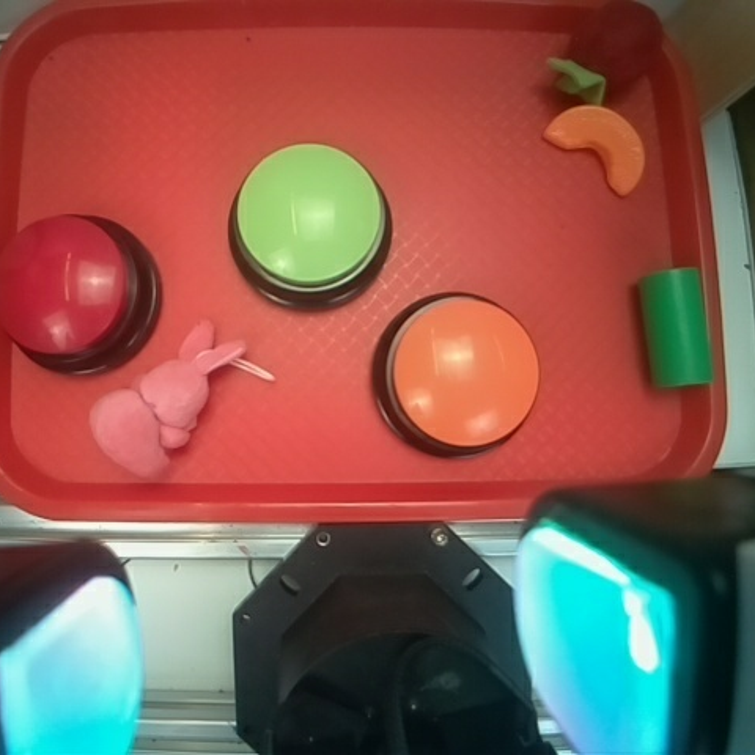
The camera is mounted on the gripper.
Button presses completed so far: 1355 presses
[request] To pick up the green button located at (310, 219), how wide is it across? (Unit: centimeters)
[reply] 7.9 cm
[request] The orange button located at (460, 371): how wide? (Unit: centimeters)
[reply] 7.3 cm
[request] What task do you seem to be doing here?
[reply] I may be about to press a button or pick up a toy from the tray, but no action is clearly under way.
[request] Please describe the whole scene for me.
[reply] A red tray with rounded corners holds three domed buttons with black bases, coloured green, orange and pinkish red. A pink plush bunny lies near the lower left, while a green cylinder, an orange curved piece and a dark red object with a green part are toward the right. Black gripper parts with glowing cyan surfaces show along the bottom edge.
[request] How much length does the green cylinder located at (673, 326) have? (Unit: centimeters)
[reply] 6.1 cm
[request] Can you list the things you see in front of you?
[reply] Tray, domed buttons, plush toy, cylinder, curved piece, dark red object.
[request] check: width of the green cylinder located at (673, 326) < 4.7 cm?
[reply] Yes
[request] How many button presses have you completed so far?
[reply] I have completed 1355 presses so far.
